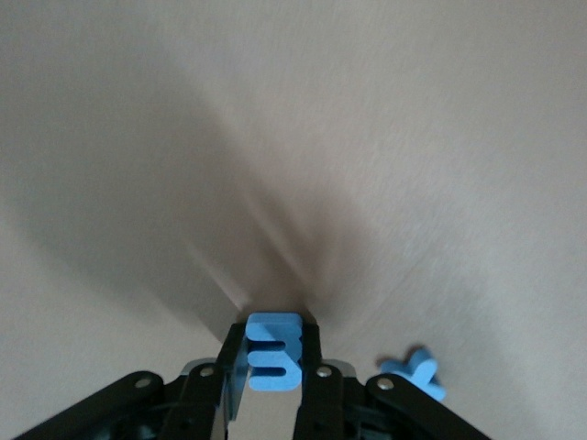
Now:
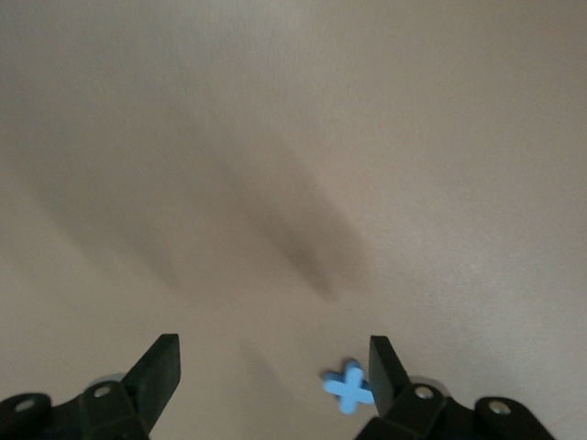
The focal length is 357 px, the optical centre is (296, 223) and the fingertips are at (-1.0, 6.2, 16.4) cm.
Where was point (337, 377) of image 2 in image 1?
[400, 367]
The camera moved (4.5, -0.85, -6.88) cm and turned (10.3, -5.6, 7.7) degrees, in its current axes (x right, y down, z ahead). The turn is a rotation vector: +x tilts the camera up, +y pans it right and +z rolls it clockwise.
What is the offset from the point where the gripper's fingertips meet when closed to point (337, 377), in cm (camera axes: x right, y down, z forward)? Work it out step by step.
Match in image 1: (400, 367)
Lens distortion: small
With the camera's turn undone = (400, 367) rotated by (-10.3, 5.6, -7.7) degrees = (477, 435)
Parallax in x = 477 - 337 = 140 px
Pixels from centre = 477 - 296 = 181 px
Depth = (focal length × move right - pixels from centre × move ahead) / parallax = (357 × 4.5 - 181 × (-6.88)) / 140 = (1606.5 - (-1245.28)) / 140 = 2851.78 / 140 = 20.4 cm
Right of the camera = (x - centre x) × depth / focal length = (337 - 296) × 20.4 / 357 = 2.3 cm
Down from the camera = (y - centre y) × depth / focal length = (377 - 223) × 20.4 / 357 = 8.8 cm
Offset = (right, down, depth) - fingertips = (2.3, 8.8, 20.4) - (-1.0, 6.2, 16.4) = (3.3, 2.6, 4.0) cm
Between the fingers? no
